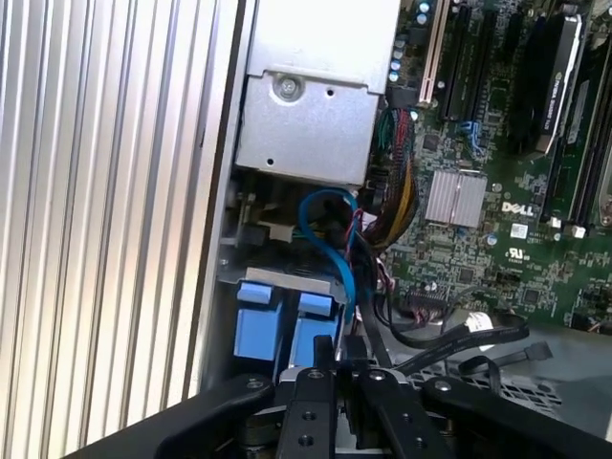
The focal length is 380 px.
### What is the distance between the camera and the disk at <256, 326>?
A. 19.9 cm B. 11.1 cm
A.

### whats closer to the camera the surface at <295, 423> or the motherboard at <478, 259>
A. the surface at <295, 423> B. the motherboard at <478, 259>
A.

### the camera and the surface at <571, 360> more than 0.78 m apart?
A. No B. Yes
A.

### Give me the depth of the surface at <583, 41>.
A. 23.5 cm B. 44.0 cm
A.

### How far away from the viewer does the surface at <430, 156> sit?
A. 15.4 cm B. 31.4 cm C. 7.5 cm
B.

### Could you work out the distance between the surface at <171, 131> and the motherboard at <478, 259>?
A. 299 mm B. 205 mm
A.

